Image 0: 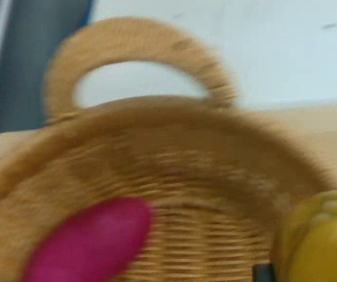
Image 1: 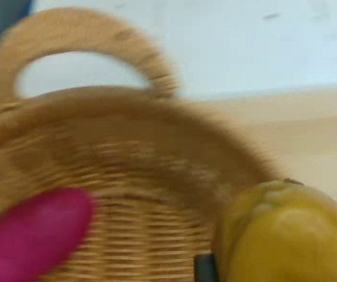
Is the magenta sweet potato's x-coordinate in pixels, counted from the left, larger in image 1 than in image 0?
No
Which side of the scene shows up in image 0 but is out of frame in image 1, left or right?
Left
